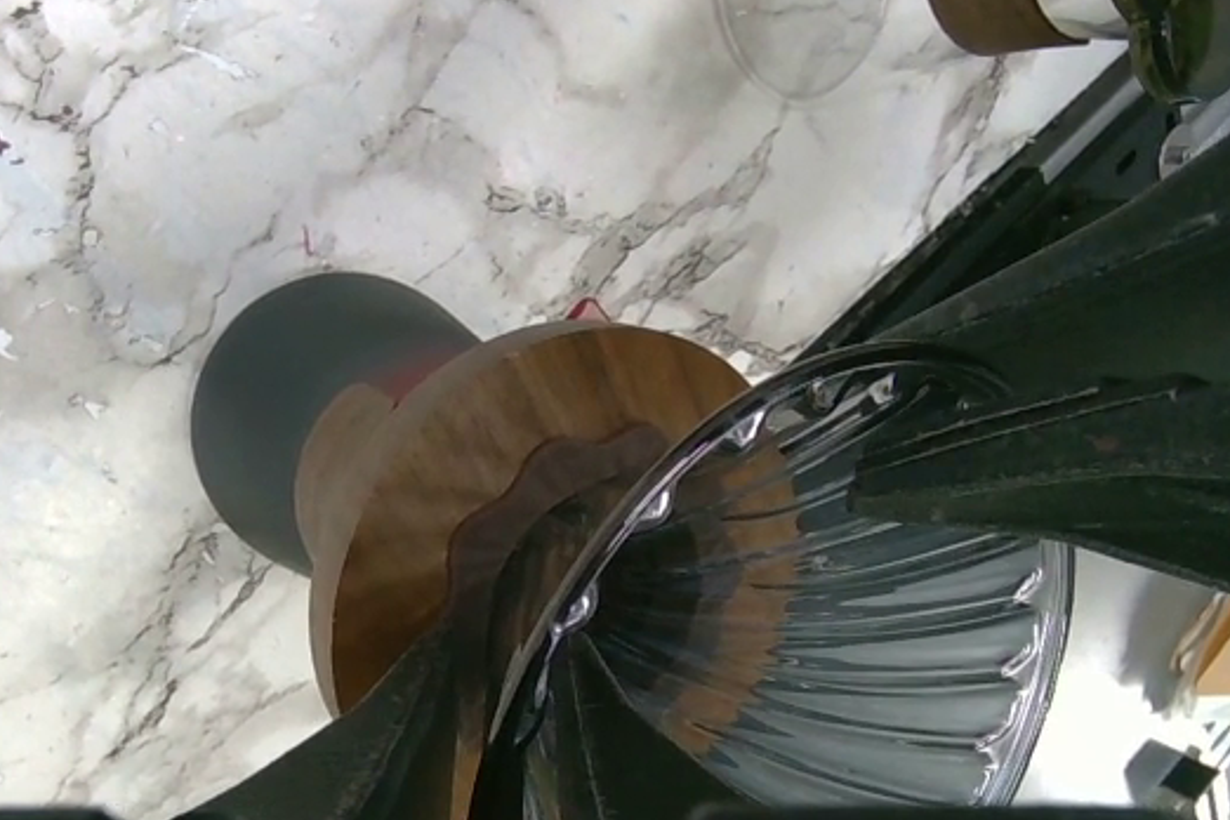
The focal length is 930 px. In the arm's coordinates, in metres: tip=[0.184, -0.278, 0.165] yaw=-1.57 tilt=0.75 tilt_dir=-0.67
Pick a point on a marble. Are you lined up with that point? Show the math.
Marble: pixel (55, 163)
Where the gripper would land if it went straight down: (484, 635)
Gap right in the image ≈ -0.045 m
Gap up in the image ≈ 0.082 m
Image right, in the arm's axes = (cos(yaw), sin(yaw)) = (cos(-1.57), sin(-1.57)) = (0.001, -1.000)
Image up, in the arm's axes = (-sin(yaw), cos(yaw)) = (1.000, 0.001)
Move = gap right × image right + gap up × image up = -0.045 × (0.001, -1.000) + 0.082 × (1.000, 0.001) = (0.082, 0.045) m
Goal = tip + move = (0.184, -0.278) + (0.082, 0.045) = (0.266, -0.233) m
Distance to move = √(0.082² + 0.045²) = 0.094 m
Lined up (within 0.02 m)? 0.094 ≥ 0.02, so no
